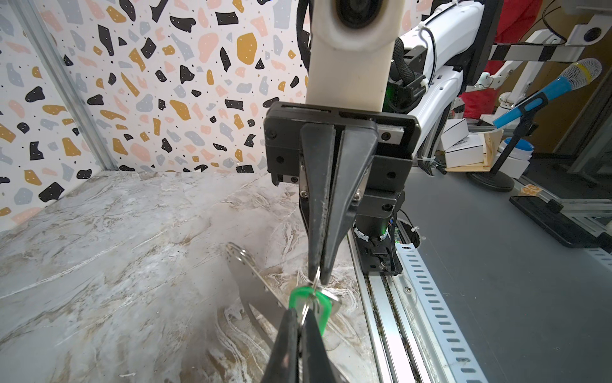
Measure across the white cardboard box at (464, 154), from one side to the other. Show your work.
Actual span ≈ 7.3 cm
Edges: (462, 139), (466, 164)
Apparent span = √((466 − 462)² + (164 − 139)²) = 25 px
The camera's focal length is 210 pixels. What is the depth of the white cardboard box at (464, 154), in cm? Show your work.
Distance from the camera = focal length × actual span ÷ apparent span = 210 × 7.3 ÷ 25 = 61.3 cm
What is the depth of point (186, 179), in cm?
62.4
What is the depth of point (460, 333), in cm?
30.3
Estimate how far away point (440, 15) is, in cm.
30.8
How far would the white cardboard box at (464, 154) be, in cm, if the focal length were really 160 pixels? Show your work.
Distance from the camera = focal length × actual span ÷ apparent span = 160 × 7.3 ÷ 25 = 46.7 cm
